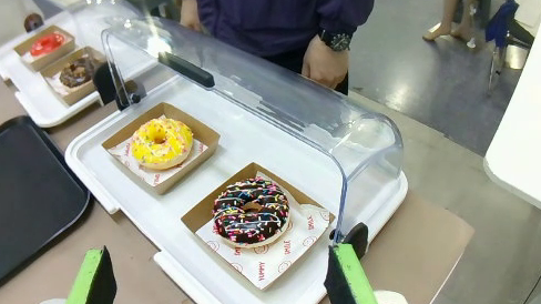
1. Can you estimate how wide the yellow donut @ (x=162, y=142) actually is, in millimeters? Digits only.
93
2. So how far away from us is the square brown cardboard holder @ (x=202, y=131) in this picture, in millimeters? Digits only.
606
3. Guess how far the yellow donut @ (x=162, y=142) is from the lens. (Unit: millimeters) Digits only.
610
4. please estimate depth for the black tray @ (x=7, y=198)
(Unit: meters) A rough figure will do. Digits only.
0.58
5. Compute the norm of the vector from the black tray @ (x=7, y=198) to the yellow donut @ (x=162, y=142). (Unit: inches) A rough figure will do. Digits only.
11
